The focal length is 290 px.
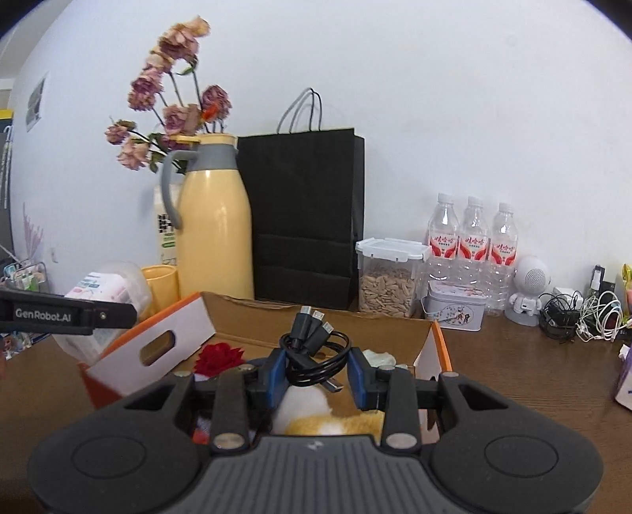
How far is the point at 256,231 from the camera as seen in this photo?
0.572 metres

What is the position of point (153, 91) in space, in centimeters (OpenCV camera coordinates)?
(-31.6, -37.5, 41.2)

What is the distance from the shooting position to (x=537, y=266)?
44.9cm

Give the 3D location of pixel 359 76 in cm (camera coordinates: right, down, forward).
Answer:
(9.0, -44.3, 50.5)

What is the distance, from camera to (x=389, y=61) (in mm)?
473

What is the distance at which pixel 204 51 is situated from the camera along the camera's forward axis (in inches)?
22.77

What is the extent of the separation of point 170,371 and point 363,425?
0.281 metres

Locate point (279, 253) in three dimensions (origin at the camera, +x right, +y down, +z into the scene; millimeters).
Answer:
(-72, -62, 562)

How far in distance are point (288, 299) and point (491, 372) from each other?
388 mm

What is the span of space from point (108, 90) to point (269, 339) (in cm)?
113.7

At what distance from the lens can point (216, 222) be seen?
1.436 feet

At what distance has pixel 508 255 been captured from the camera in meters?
0.469

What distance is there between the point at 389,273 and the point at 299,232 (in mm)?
180

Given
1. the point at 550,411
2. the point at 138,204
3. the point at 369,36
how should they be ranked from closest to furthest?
the point at 550,411
the point at 369,36
the point at 138,204

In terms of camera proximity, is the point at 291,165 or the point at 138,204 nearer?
the point at 291,165

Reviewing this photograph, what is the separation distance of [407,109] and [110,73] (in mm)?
1101

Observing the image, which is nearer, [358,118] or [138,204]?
[358,118]

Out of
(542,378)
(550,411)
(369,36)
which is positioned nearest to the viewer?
(550,411)

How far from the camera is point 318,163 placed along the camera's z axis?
486mm

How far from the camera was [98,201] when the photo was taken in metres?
0.870

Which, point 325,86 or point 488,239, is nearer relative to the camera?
point 488,239

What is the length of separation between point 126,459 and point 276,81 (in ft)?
2.386

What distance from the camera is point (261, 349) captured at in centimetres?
39.4
